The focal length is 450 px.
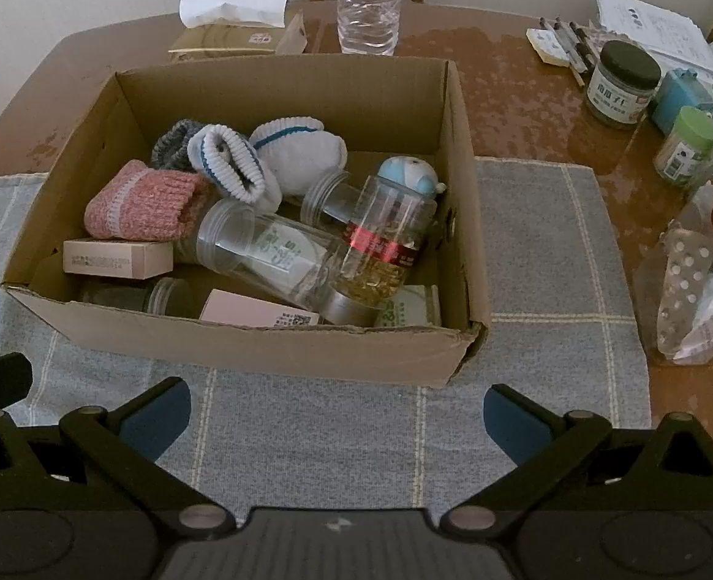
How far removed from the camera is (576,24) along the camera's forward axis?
0.53 m

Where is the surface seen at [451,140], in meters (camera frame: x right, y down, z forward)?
(0.071, -0.110, 0.320)

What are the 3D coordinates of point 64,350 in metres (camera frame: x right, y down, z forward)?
(-0.244, 0.052, 0.323)

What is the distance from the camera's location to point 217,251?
0.30 metres

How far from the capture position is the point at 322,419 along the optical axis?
11.78 inches

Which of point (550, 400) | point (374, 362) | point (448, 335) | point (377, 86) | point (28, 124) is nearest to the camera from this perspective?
point (448, 335)

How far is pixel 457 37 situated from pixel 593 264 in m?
0.35

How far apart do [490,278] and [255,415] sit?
20.3 cm

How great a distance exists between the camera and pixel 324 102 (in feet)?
1.17

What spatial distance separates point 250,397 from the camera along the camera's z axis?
12.07 inches

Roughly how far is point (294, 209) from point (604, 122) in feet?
1.18

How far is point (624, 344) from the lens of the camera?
31.4cm

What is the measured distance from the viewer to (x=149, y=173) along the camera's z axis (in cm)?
30.7

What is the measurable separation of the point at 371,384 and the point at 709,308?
0.26 m

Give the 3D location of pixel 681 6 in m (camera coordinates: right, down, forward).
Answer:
(0.934, -0.789, 0.853)

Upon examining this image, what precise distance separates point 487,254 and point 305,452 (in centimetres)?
20.5

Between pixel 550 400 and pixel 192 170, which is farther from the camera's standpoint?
pixel 192 170

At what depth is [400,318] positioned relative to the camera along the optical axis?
308 millimetres

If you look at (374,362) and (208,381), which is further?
(208,381)

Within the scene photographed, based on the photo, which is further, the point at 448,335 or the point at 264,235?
the point at 264,235

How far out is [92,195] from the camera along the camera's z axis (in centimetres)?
32.4

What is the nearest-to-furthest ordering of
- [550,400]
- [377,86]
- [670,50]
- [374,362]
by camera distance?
[374,362], [550,400], [377,86], [670,50]

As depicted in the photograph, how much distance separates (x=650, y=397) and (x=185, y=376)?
354 millimetres
